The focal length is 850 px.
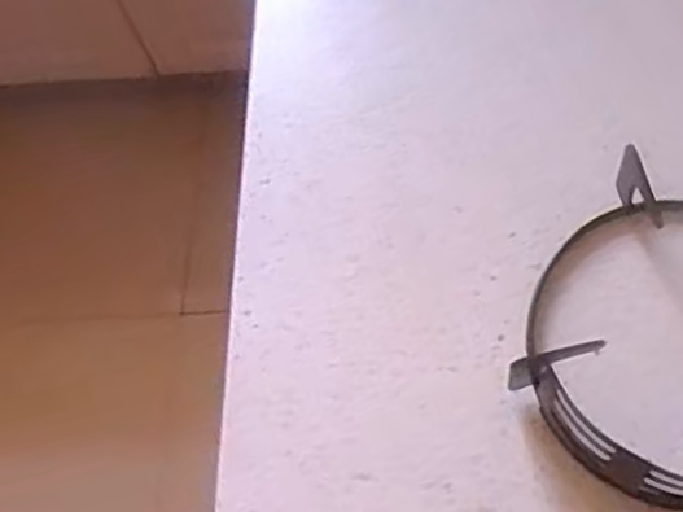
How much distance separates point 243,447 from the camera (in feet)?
1.774

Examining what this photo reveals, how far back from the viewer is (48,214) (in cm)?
149.8

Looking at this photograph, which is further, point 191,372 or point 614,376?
point 191,372

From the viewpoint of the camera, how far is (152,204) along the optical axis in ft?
4.957

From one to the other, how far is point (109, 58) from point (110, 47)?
0.025 meters

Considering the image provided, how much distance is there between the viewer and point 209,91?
1.431 meters

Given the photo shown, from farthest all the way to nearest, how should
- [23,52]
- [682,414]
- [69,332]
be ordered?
[69,332] > [23,52] > [682,414]

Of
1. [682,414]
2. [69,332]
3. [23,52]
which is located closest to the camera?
[682,414]

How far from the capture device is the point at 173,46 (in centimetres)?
137.4

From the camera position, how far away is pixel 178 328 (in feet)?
5.156

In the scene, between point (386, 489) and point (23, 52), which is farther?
point (23, 52)

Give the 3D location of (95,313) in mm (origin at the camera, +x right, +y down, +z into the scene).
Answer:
(-415, 92, 1556)

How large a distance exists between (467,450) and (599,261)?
146mm

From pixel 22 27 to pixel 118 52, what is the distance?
0.138 meters

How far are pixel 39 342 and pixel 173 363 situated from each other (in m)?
0.221

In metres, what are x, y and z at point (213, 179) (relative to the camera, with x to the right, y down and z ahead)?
(-0.216, -0.134, 1.498)

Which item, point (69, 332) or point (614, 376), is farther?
point (69, 332)

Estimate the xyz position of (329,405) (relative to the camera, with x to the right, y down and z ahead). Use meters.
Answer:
(-0.005, 0.090, 0.544)

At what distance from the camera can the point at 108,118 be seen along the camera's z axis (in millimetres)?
1449

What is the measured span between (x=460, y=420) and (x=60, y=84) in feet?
3.631

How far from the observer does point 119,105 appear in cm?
144.3

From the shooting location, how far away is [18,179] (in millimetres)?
1487

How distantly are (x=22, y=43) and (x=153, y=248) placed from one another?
0.397 metres
